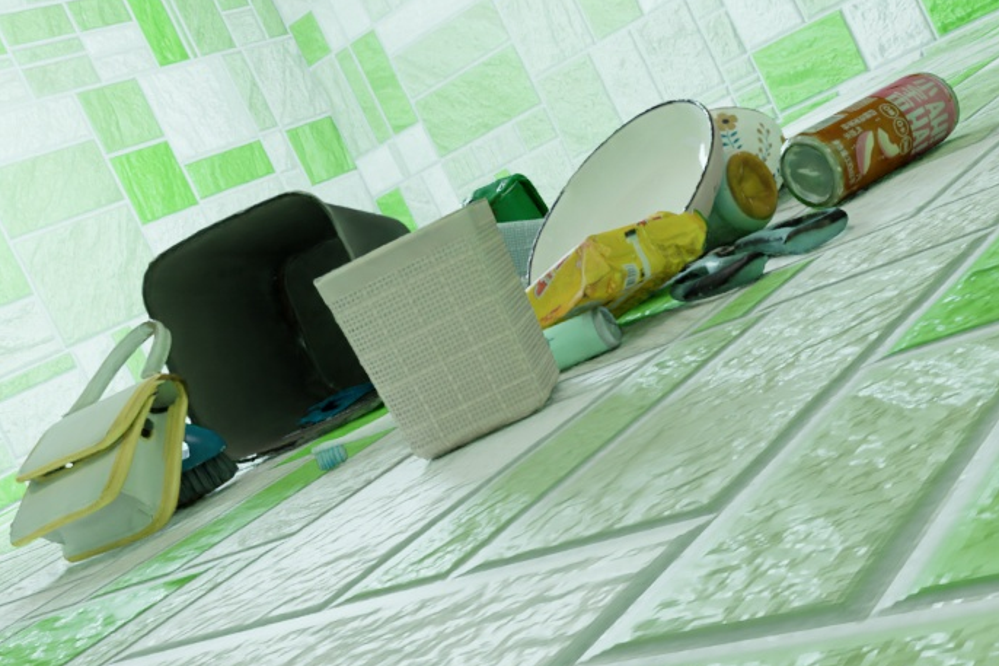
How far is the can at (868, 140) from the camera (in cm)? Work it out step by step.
Edges: (783, 185), (954, 91)
True size: about 14.2 cm
Size in pixels = sqrt((954 - 783)^2 + (185 - 91)^2) = 195 px
Focal length: about 1340 px
Distance from the camera = focal length * true size / size in pixels = 1340 * 14.2 / 195 = 97.6 cm
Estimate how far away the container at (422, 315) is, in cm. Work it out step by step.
Edges: (398, 237), (491, 432)
True size: about 11.5 cm
Size in pixels = sqrt((491 - 398)^2 + (432 - 237)^2) = 216 px
Distance from the camera = focal length * true size / size in pixels = 1340 * 11.5 / 216 = 71.3 cm
